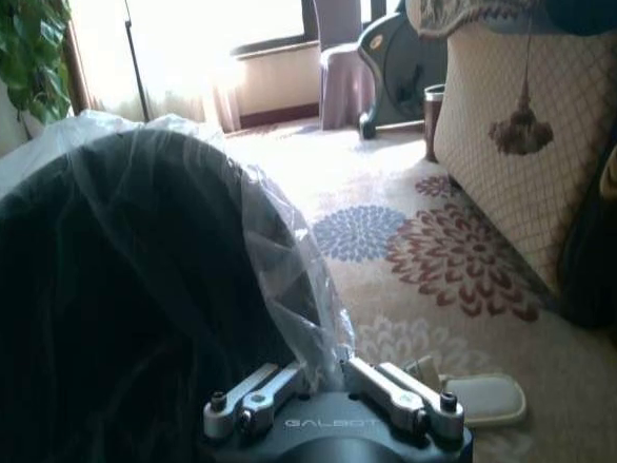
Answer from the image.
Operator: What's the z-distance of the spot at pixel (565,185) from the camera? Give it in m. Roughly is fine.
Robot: Roughly 0.71 meters
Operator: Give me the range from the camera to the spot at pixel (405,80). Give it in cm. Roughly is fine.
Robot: Roughly 229 centimeters
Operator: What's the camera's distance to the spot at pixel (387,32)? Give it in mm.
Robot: Roughly 2222 millimeters
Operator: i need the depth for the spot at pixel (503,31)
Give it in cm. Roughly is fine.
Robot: Roughly 73 centimeters
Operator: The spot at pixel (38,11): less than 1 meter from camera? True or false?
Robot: False
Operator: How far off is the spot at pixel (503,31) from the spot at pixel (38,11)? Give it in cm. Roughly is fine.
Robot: Roughly 284 centimeters
